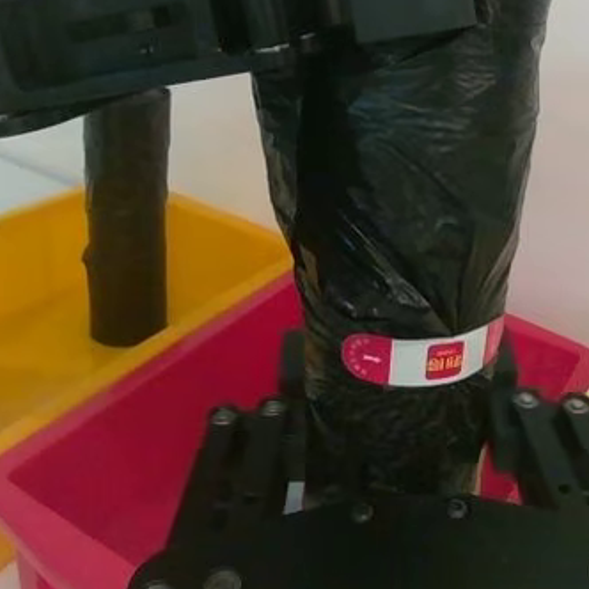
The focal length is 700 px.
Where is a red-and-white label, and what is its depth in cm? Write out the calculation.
Position in the image: (384, 361)
Edge pixels: (344, 364), (497, 349)
Span in the image = sqrt((497 - 344)^2 + (364 - 349)^2) = 154 px
Actual span: about 3.1 cm
Depth = focal length * actual span / span in the image = 700 * 3.1 / 154 = 14.1 cm
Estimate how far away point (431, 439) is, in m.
0.14
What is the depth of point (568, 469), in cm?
13.3
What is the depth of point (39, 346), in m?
0.42
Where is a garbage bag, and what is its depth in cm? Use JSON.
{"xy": [394, 141], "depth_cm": 11.1}
